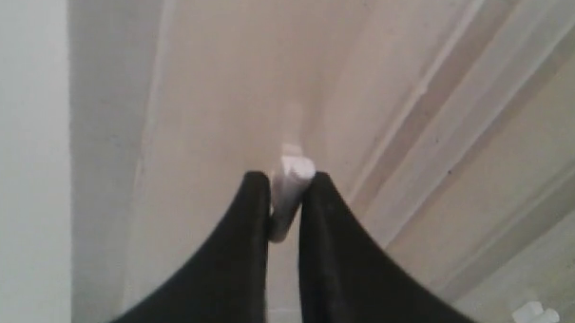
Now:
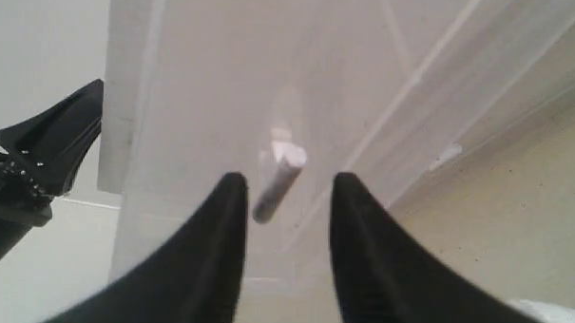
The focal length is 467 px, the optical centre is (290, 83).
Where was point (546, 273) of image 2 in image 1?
out of view
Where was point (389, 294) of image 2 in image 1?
on the gripper
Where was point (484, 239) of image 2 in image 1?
out of view
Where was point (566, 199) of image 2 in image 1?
out of view
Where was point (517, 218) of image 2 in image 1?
out of view
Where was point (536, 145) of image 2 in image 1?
out of view
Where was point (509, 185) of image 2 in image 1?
out of view
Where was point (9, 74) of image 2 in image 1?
out of view
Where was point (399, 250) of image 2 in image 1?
on the gripper
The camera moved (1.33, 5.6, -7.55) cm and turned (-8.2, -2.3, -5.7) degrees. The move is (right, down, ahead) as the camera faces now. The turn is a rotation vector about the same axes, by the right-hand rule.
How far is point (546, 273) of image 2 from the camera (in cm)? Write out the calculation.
Match in image 1: out of view, so can't triangulate
Depth ≈ 23.8 cm
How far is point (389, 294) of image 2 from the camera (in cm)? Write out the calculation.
Match in image 1: it moves with the camera, so can't triangulate
Depth ≈ 6.8 cm
